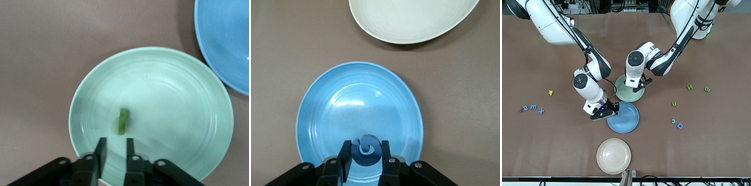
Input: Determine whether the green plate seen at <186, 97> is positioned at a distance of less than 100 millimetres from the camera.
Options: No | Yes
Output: No
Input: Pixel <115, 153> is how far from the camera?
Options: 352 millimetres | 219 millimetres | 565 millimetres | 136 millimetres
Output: 219 millimetres
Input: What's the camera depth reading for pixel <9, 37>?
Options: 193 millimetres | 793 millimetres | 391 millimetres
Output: 193 millimetres
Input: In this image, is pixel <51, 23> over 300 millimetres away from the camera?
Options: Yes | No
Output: No
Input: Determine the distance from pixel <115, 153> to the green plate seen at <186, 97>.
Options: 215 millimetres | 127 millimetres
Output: 127 millimetres
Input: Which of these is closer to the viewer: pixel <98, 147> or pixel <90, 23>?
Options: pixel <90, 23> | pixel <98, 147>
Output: pixel <98, 147>
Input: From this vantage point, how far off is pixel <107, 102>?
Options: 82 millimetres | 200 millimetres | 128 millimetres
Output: 200 millimetres
